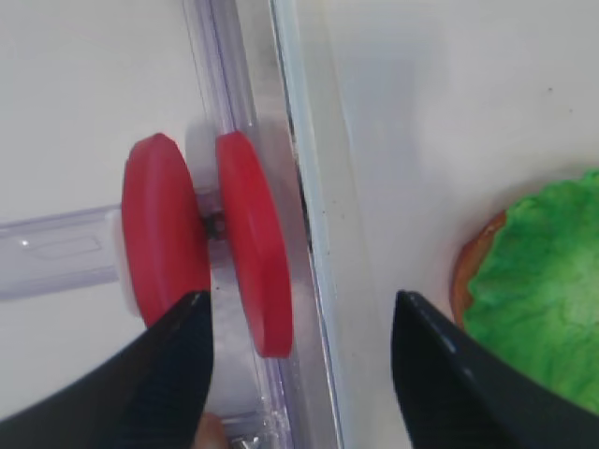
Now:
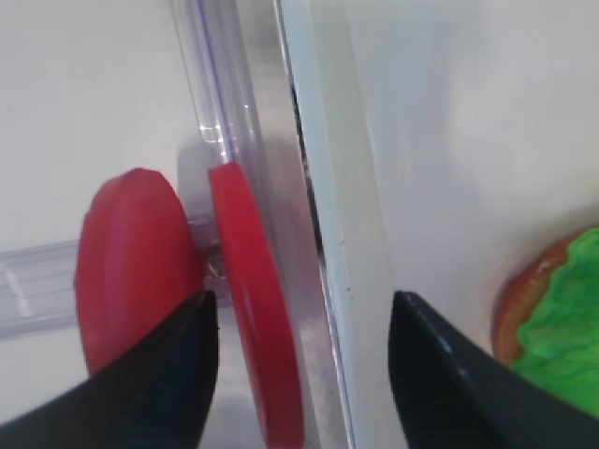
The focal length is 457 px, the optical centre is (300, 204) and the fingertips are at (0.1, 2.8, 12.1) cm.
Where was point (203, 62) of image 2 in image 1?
[210, 56]
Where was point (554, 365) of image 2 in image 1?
[499, 314]
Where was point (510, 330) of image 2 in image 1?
[462, 285]
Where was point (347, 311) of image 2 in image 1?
[328, 271]
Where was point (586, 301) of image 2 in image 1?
[523, 257]
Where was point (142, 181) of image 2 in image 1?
[164, 145]
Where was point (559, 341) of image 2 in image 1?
[502, 292]
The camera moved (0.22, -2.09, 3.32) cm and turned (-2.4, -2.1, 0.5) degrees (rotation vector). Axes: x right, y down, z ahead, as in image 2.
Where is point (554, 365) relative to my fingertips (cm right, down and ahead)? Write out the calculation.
In image 1: (499, 314)
Lens distortion: small
With the camera's turn undone = (499, 314) rotated by (2.4, 2.1, -0.5) degrees = (518, 294)
Disparity in y = 294 - 365 = -71 px
Pixels from centre = 294 - 204 = 90 px
Depth = (focal length * move down - pixels from centre * move ahead) / disparity = (457 * (-2.09) - 90 * 3.32) / (-71) = (-955.13 - 298.8) / (-71) = -1253.93 / (-71) = 17.7 cm
Right of the camera = (x - centre x) * depth / focal length = (554 - 300) * 17.7 / 457 = 9.8 cm
Down from the camera = (y - centre y) * depth / focal length = (365 - 204) * 17.7 / 457 = 6.2 cm
Offset = (right, down, depth) - fingertips = (9.8, 6.2, 17.7) - (0.1, 2.8, 12.1) = (9.7, 3.4, 5.6) cm
Would the fingertips close on that exact spot? no
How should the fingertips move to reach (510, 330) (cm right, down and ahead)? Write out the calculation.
In image 1: (462, 285)
Lens distortion: small
With the camera's turn undone = (462, 285) rotated by (2.4, 2.1, -0.5) degrees = (481, 265)
Disparity in y = 265 - 330 = -65 px
Pixels from centre = 265 - 204 = 61 px
Depth = (focal length * move down - pixels from centre * move ahead) / disparity = (457 * (-2.09) - 61 * 3.32) / (-65) = (-955.13 - 202.52) / (-65) = -1157.65 / (-65) = 17.8 cm
Right of the camera = (x - centre x) * depth / focal length = (510 - 300) * 17.8 / 457 = 8.2 cm
Down from the camera = (y - centre y) * depth / focal length = (330 - 204) * 17.8 / 457 = 4.9 cm
Offset = (right, down, depth) - fingertips = (8.2, 4.9, 17.8) - (0.1, 2.8, 12.1) = (8.1, 2.1, 5.7) cm
Would the fingertips close on that exact spot? no
